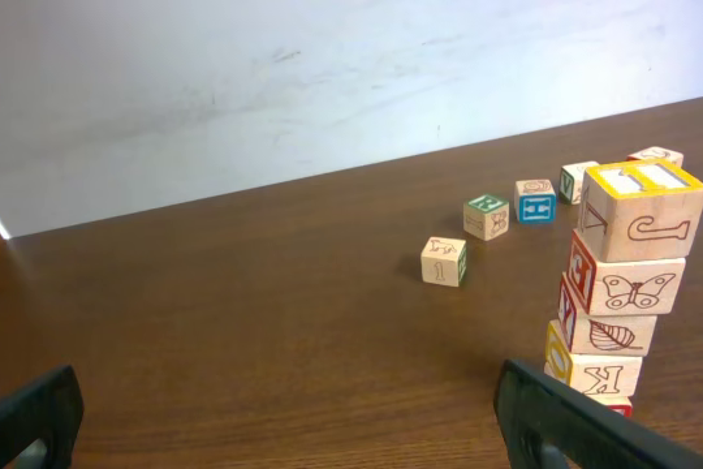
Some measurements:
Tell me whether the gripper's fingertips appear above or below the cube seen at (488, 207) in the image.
In the image, the gripper's fingertips are below the cube seen at (488, 207).

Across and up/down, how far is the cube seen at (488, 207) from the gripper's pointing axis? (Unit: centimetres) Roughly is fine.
It's 18 cm to the right and 8 cm down in the gripper's frame.

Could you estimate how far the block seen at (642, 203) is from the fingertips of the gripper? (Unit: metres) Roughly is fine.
0.15 m away.

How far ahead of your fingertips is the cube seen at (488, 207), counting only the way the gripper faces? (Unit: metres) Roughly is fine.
The cube seen at (488, 207) is 0.29 m ahead.

